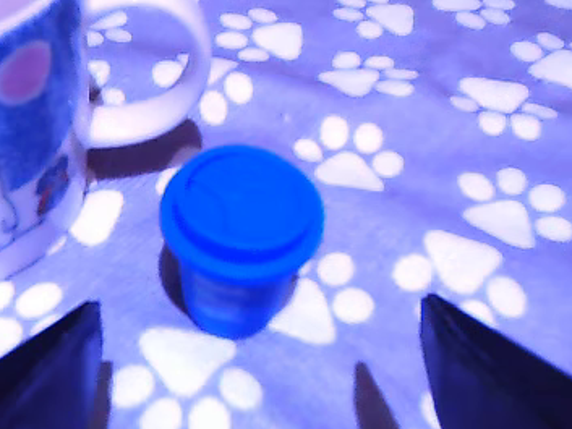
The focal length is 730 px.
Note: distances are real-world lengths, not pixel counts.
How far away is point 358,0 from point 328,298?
0.140m

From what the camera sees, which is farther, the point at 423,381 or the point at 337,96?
the point at 337,96

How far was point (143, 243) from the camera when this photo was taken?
198 mm

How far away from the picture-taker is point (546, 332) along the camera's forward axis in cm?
19.8

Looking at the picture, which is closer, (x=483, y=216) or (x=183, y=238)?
(x=183, y=238)

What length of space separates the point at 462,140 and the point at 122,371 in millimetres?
131

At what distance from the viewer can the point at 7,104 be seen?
0.143 meters

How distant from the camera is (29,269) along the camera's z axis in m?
0.188

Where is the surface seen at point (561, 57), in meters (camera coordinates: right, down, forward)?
(0.101, -0.058, 0.275)

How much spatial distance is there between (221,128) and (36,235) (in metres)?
0.071

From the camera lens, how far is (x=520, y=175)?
9.18 inches

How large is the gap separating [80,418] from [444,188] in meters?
0.142

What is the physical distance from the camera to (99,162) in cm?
21.4

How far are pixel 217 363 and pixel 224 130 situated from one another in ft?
0.262

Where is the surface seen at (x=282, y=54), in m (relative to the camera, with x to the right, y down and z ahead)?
(-0.001, -0.057, 0.258)

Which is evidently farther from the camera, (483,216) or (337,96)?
(337,96)

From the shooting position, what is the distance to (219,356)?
180 millimetres

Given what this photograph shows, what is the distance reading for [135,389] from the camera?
17.2 centimetres

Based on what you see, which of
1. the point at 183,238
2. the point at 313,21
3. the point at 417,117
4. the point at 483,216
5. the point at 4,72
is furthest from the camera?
the point at 313,21

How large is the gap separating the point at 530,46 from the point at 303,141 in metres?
0.106

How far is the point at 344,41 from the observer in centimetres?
26.7

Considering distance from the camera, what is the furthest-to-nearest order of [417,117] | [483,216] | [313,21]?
[313,21]
[417,117]
[483,216]

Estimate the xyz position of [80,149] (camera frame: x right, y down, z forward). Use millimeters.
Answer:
(-53, -17, 185)
